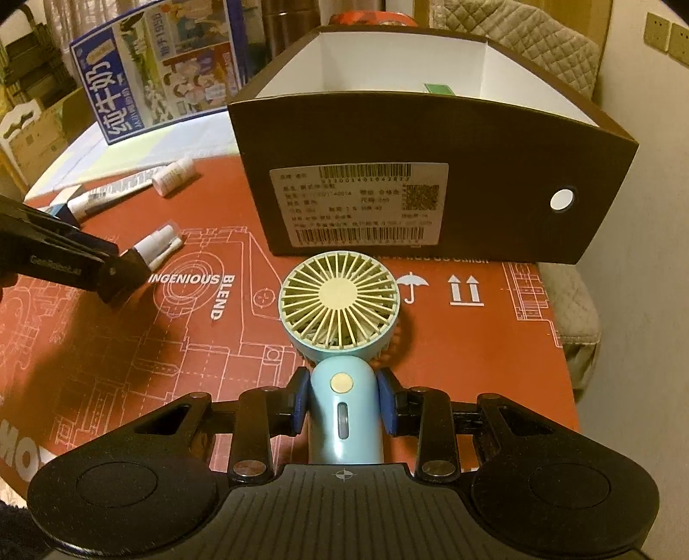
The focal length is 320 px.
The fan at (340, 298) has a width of 5 cm.
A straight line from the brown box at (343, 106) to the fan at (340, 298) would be 9 cm long.
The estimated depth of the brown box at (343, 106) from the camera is 14 cm.
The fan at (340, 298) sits 15 cm from the camera.
